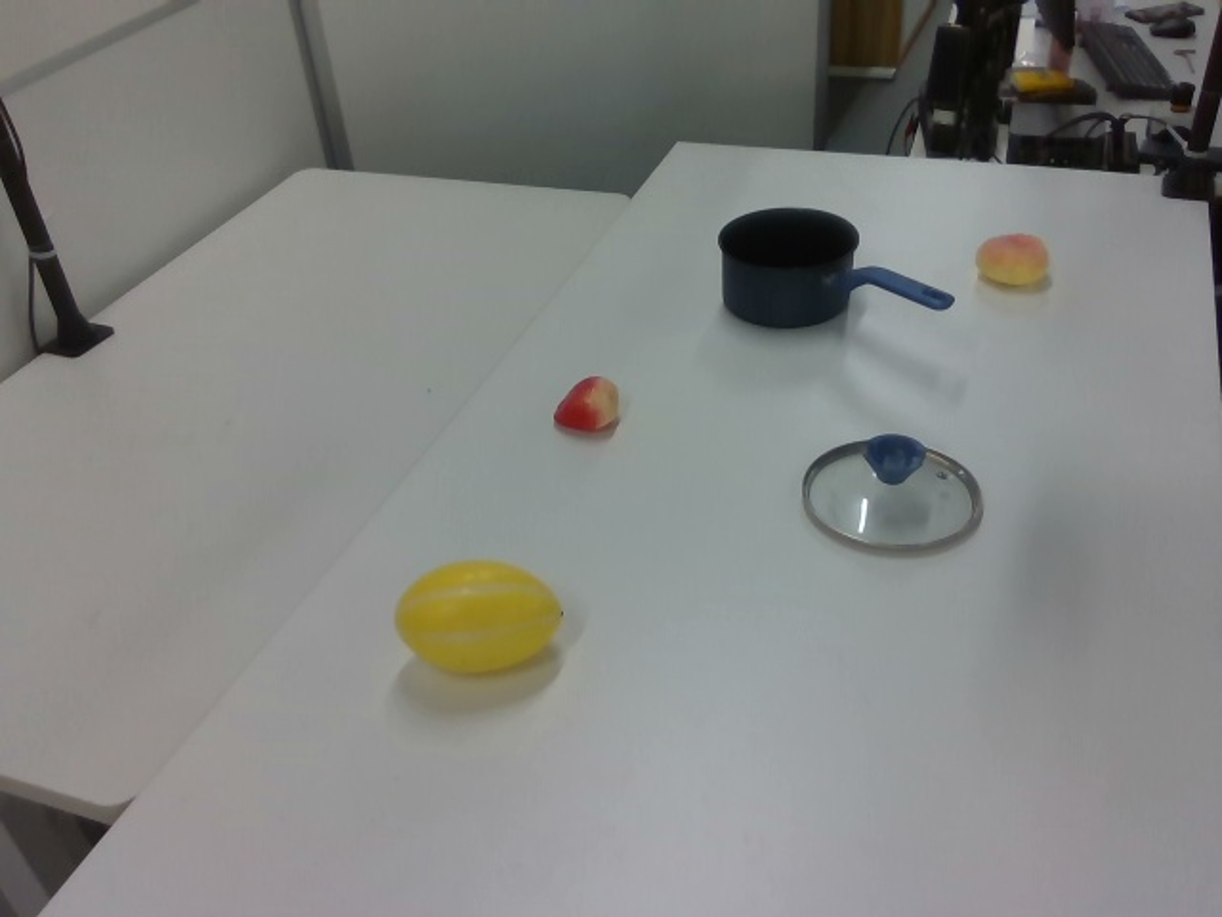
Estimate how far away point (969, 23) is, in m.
0.922
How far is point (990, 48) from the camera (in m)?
0.935
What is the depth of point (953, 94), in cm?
91.8
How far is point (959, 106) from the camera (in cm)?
93.7
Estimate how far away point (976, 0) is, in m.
0.911
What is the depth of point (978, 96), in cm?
102.3
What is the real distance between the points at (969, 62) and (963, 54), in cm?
4.3
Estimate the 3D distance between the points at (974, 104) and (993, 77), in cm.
2.8
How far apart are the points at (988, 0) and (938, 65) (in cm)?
6.1
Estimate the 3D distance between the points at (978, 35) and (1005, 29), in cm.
4.5
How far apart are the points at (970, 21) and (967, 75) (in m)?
0.040
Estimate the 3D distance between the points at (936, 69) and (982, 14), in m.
0.057
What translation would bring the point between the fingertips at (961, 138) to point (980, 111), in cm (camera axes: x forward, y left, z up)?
2.4, -2.4, 3.0
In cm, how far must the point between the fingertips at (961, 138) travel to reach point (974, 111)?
4.5
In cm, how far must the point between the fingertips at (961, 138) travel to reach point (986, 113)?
4.5
